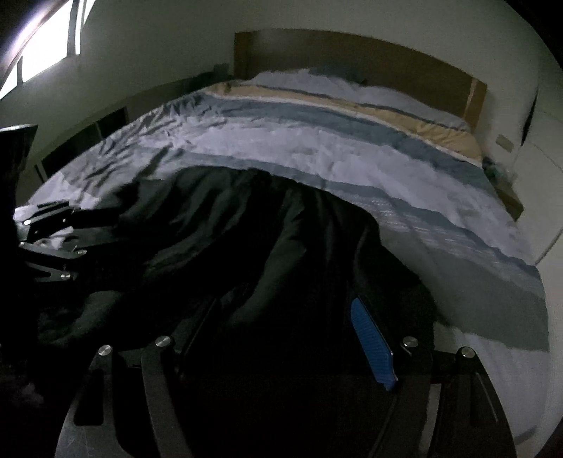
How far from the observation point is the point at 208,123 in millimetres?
689

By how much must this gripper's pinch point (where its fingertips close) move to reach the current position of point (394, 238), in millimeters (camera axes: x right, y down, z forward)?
(179, -39, 202)

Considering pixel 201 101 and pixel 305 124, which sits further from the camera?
pixel 201 101

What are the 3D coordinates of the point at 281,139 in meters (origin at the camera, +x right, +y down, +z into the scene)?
(-0.014, -0.289, 0.582)

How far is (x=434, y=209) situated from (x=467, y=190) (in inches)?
11.77

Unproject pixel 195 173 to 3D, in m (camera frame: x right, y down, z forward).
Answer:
(-0.122, -0.090, 0.265)

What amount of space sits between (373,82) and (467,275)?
135.5 cm

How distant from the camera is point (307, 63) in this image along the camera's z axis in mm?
1138

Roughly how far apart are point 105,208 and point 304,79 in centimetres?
132.1

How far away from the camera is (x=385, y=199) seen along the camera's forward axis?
1.326 feet

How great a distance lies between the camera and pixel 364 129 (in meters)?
0.725

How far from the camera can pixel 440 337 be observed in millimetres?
214

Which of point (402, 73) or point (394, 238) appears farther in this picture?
point (402, 73)

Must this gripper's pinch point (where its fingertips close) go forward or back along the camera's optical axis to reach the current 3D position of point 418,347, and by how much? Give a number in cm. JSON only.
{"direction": "back", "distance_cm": 6.3}

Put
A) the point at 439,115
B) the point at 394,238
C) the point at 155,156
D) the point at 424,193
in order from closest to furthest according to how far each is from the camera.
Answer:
1. the point at 394,238
2. the point at 424,193
3. the point at 155,156
4. the point at 439,115

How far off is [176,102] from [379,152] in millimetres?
1020

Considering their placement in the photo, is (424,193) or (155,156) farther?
(155,156)

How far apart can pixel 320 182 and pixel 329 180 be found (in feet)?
0.080

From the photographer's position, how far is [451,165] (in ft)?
2.109

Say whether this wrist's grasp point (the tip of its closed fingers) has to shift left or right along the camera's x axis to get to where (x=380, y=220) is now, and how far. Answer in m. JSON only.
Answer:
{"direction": "right", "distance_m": 0.167}

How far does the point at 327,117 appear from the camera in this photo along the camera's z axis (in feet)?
2.536

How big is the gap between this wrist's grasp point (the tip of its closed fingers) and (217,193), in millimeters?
160

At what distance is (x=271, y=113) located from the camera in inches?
30.39

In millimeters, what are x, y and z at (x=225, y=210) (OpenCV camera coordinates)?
(-62, -30, 214)

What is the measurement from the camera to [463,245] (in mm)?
329

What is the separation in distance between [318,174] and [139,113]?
170.2 cm

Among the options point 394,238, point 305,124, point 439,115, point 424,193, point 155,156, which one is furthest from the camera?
point 439,115
